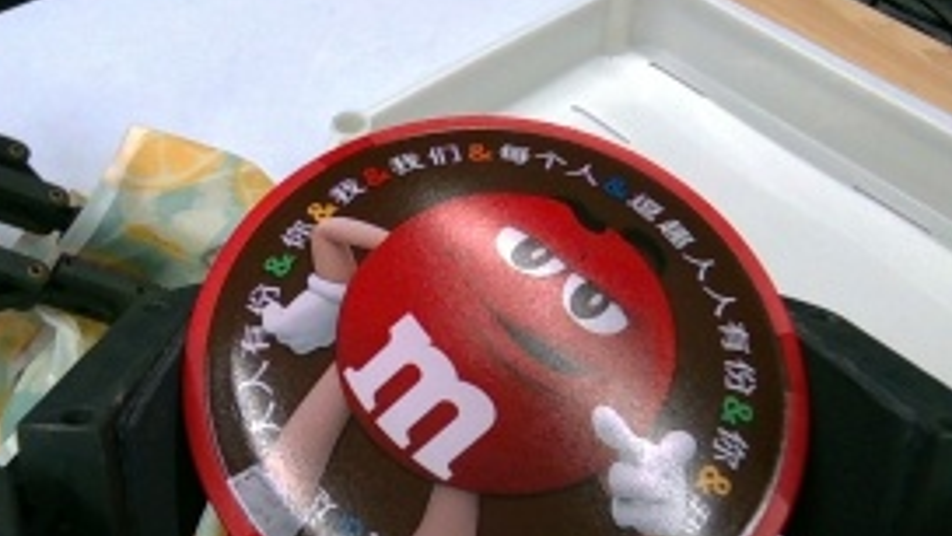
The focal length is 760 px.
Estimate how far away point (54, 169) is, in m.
0.351
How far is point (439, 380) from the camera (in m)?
0.084
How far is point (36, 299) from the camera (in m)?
0.256
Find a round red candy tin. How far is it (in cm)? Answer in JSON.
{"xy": [495, 387], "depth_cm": 8.4}
